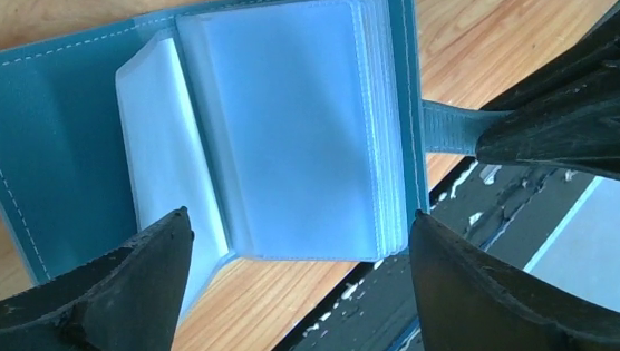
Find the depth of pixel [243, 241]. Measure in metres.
About 0.187m from the camera.
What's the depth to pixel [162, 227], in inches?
4.9in, roughly.
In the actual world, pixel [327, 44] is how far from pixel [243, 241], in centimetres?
Estimated: 8.3cm.
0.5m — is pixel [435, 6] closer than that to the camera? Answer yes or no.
yes
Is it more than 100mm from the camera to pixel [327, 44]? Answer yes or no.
yes
